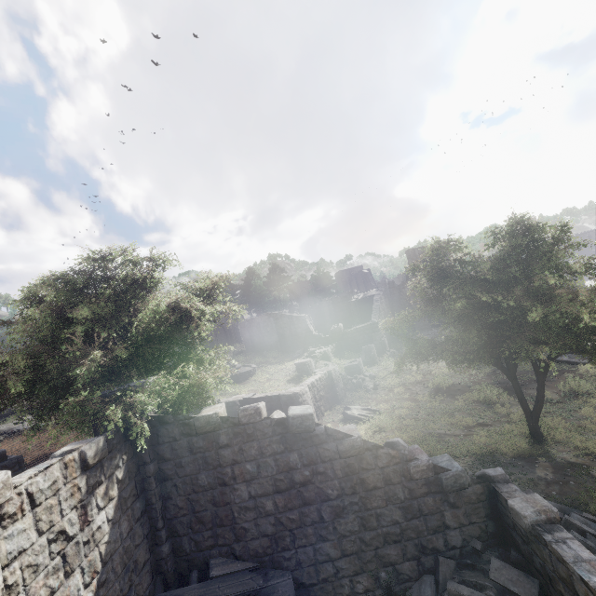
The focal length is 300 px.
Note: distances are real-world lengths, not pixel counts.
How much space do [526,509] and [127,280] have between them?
39.9 ft

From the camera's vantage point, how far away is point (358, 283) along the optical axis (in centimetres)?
5819

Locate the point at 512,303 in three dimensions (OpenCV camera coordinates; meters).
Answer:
(7.55, 0.18, 10.48)

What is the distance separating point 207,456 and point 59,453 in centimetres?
324

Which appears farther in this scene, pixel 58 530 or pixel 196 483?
pixel 196 483

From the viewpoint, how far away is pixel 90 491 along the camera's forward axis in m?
6.04

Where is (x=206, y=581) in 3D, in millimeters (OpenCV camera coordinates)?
(-2247, 6947, 7301)

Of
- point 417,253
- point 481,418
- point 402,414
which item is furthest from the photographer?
point 417,253

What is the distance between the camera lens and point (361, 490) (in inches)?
307

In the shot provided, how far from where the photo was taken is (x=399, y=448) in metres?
8.02

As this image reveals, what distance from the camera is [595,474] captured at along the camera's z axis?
33.9 feet

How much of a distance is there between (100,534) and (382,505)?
6.46m

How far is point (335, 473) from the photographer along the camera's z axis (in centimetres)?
782

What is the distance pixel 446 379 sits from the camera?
20453 millimetres

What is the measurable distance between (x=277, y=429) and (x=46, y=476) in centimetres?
475

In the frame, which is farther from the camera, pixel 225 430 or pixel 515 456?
pixel 515 456

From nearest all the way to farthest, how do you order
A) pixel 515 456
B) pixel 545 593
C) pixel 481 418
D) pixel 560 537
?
pixel 560 537 < pixel 545 593 < pixel 515 456 < pixel 481 418

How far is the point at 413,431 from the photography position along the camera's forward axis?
15.3 meters

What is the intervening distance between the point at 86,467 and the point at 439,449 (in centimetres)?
1333

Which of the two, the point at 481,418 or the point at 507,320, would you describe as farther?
the point at 481,418

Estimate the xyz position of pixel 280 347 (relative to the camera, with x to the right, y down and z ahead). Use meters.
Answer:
(-2.41, 6.97, 41.72)

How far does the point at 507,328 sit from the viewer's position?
37.2ft

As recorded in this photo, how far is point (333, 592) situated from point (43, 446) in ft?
67.5
